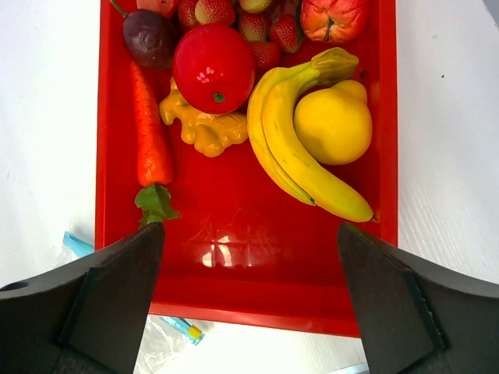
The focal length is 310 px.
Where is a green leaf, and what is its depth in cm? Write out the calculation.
Location: (153, 199)
Edge pixels: (138, 208), (170, 199)
Size in the image = sqrt((170 - 138)^2 + (208 - 199)^2) = 33 px
Real size ≈ 4.0 cm
Distance from the camera = focal length * real size / size in the image = 310 * 4.0 / 33 = 37.6 cm
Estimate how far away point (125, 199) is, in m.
0.341
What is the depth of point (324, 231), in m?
0.331
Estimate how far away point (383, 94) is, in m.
0.253
